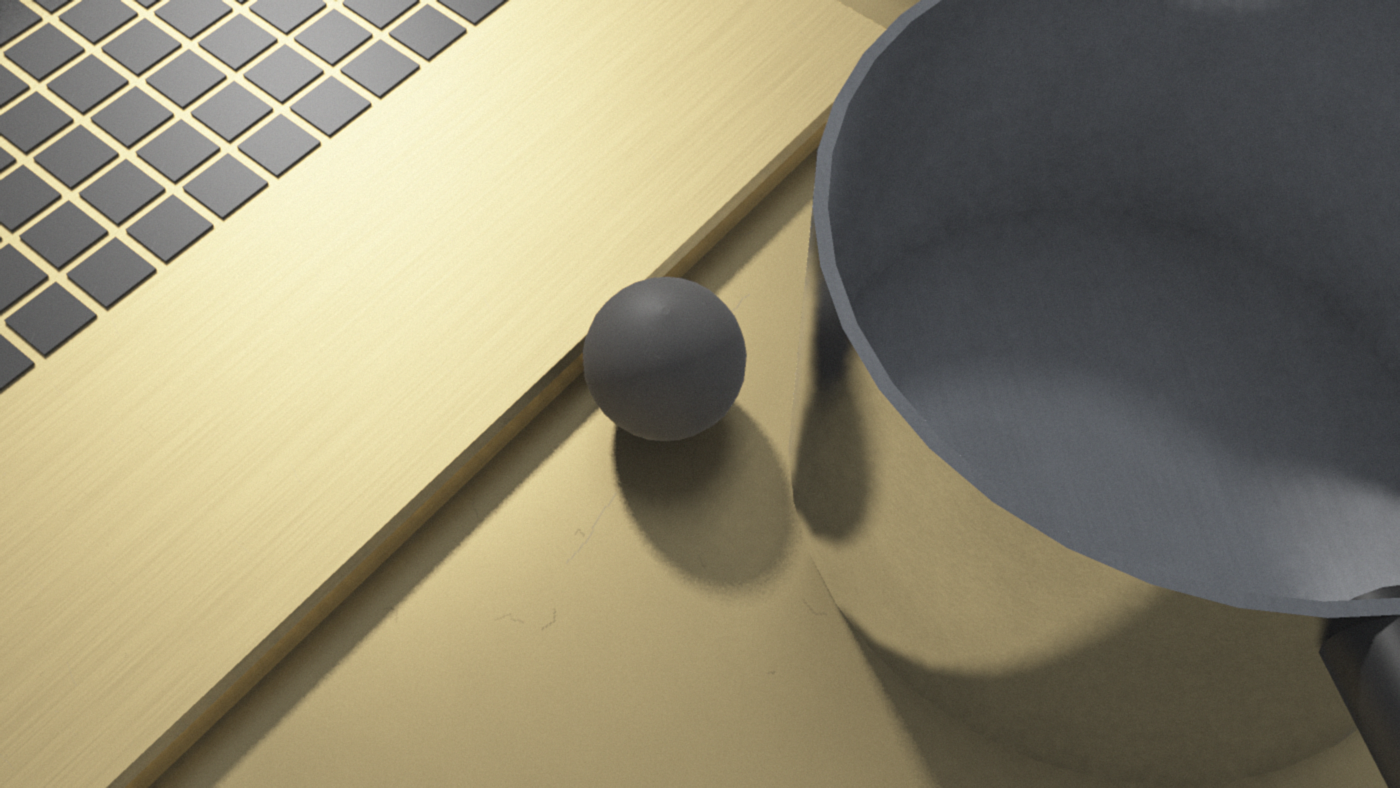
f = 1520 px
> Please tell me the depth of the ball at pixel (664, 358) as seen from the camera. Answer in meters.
Approx. 0.349 meters.
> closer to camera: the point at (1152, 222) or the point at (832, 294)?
The point at (832, 294).
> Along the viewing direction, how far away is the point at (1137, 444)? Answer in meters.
Approx. 0.378 meters.
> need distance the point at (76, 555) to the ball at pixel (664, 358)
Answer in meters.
Approx. 0.141 meters.
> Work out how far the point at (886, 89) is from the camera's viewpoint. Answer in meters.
Approx. 0.337 meters.
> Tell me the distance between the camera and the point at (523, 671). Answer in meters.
Approx. 0.346 meters.
